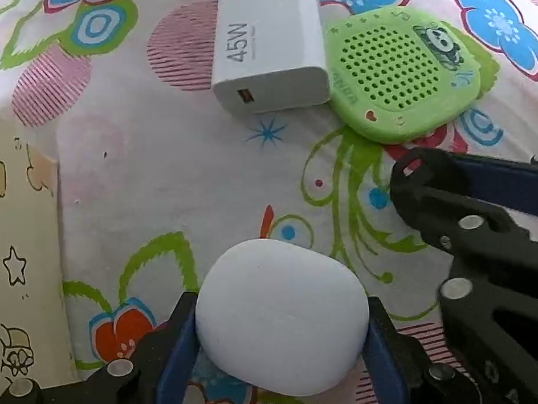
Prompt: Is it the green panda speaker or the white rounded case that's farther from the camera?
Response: green panda speaker

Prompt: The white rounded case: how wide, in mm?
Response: 54

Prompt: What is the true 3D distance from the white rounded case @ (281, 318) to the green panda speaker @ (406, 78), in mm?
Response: 123

